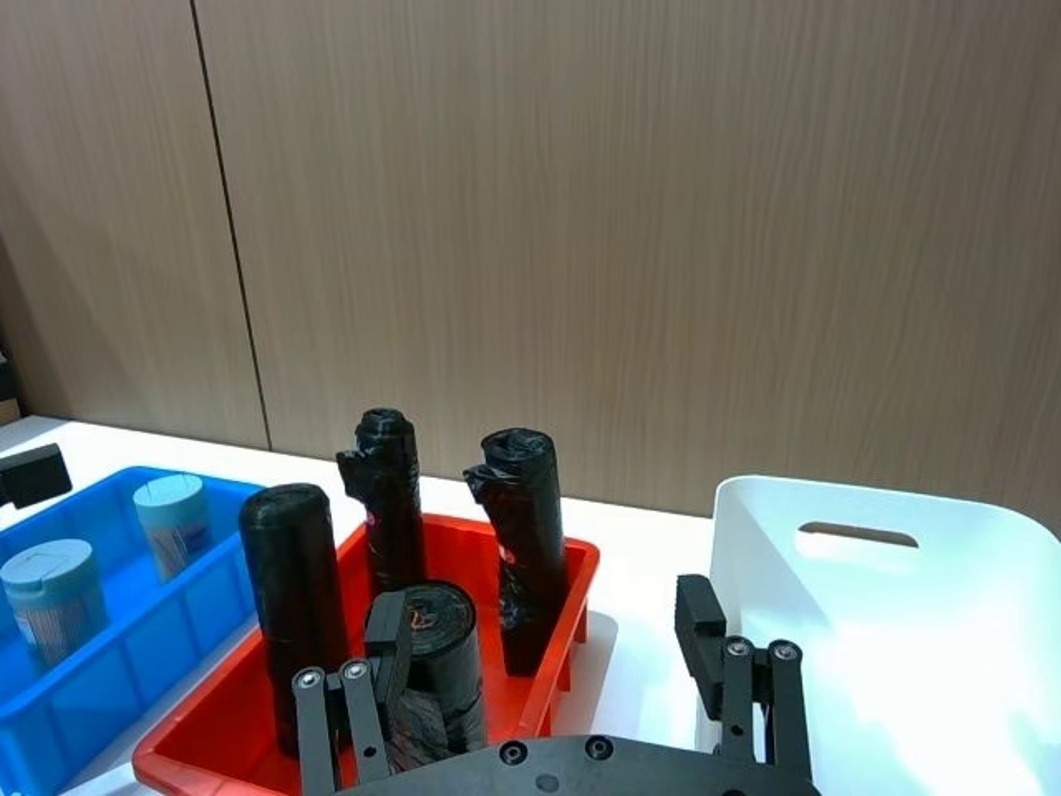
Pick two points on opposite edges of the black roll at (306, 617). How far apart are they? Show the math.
Actual size ≈ 4.2 cm
Edges: (261, 625), (343, 611)
Size in pixels = sqrt((343 - 261)^2 + (625 - 611)^2) = 83 px
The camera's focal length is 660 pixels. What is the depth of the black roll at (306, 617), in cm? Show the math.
Distance = focal length * actual size / size in pixels = 660 * 4.2 / 83 = 33.4 cm
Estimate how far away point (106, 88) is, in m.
0.65
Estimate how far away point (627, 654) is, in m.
0.46
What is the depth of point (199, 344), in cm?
73.2
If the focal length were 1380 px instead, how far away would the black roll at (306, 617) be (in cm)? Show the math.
Distance = focal length * actual size / size in pixels = 1380 * 4.2 / 83 = 69.8 cm
